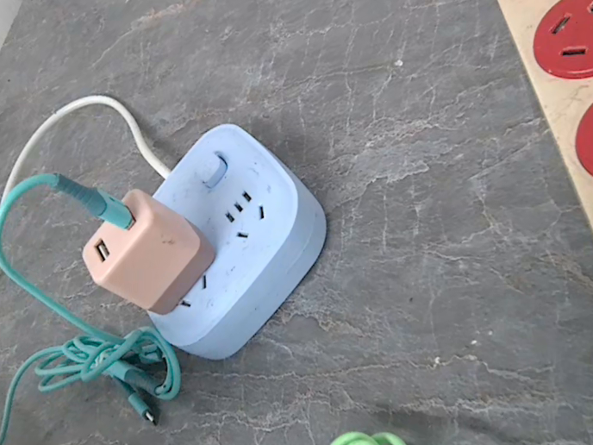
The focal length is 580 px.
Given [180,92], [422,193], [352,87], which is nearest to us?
[422,193]

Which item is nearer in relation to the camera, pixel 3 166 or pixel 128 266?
pixel 128 266

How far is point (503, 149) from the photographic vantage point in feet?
0.85

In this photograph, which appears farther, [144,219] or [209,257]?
[209,257]

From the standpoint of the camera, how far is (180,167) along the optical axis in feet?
1.07

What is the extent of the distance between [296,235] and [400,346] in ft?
0.21

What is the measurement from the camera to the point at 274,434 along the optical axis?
0.854 feet

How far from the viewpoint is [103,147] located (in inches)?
17.31

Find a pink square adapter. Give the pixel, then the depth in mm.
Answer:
(147, 254), 251 mm

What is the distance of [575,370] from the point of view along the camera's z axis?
8.21 inches

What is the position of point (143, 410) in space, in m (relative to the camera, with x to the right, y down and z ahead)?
(-0.082, 0.093, 0.300)

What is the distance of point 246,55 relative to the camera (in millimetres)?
382

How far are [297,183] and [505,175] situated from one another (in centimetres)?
9.1

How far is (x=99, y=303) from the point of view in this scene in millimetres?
366

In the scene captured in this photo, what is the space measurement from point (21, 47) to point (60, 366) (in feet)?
1.32

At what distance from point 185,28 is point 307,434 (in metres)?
0.30

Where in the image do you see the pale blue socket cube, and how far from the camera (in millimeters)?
(257, 246), 269 millimeters

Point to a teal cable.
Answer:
(23, 281)

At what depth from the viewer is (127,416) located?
1.027 ft

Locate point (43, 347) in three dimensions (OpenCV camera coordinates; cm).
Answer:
(-17.4, 8.0, 38.0)

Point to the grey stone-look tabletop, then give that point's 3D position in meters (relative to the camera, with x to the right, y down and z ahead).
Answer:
(390, 15), at (0.048, -0.104, 0.326)
